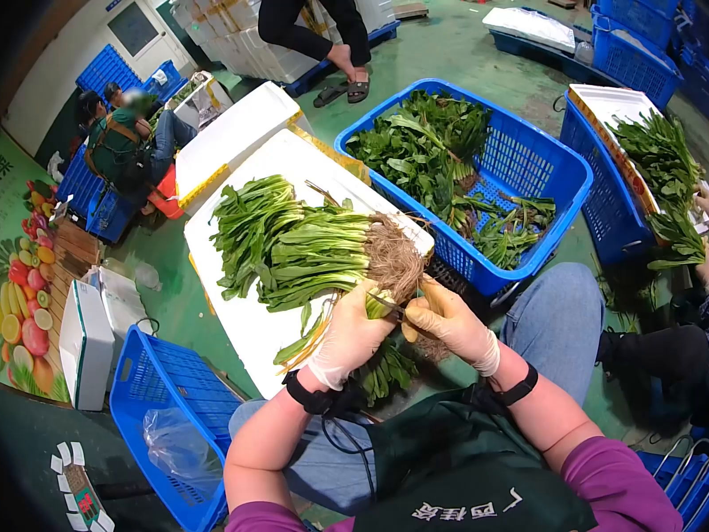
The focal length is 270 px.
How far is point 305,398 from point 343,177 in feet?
1.58

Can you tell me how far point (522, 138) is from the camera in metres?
0.59

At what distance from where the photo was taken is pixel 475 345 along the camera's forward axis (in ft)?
0.91

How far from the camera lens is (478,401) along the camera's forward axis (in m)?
0.32

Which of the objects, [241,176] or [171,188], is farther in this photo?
[171,188]

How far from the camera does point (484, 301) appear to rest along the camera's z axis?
70.9cm

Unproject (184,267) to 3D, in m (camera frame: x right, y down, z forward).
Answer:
(-0.878, 0.010, 1.206)

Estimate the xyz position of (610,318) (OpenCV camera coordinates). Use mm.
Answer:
(826, 178, 575)

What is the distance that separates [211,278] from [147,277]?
0.89 m

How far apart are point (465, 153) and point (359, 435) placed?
2.667 ft

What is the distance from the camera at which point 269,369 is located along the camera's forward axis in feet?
1.65

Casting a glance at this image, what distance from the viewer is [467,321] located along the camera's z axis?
11.15 inches

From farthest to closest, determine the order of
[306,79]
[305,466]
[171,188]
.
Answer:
[306,79]
[171,188]
[305,466]

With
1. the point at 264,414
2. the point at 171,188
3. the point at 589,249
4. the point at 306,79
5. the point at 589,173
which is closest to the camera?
the point at 264,414

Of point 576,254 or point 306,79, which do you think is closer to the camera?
point 576,254

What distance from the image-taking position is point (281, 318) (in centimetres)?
55.5

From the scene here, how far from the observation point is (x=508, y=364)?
0.28m

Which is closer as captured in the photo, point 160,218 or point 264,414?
point 264,414

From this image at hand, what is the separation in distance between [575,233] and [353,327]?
2.927 ft

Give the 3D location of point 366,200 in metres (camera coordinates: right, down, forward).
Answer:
(0.024, -0.138, 0.566)

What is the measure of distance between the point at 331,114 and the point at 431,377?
4.293 feet

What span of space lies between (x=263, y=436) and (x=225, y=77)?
3501 mm

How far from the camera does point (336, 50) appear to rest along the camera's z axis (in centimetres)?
108.5
